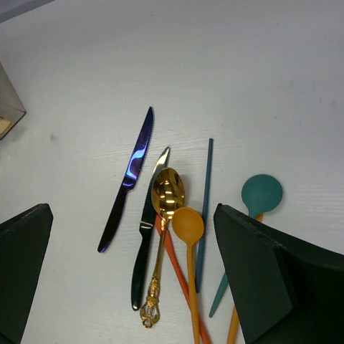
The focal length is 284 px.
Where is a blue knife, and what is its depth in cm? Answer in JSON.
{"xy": [128, 180], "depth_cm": 39.1}
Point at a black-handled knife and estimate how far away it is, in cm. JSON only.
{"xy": [142, 251], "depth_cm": 36.8}
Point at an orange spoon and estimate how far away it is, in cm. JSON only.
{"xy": [188, 224], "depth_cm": 33.8}
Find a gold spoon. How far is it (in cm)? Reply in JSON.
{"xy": [167, 194], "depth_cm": 33.9}
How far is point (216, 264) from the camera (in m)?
0.329
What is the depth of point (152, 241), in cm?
36.8
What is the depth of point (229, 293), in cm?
31.8
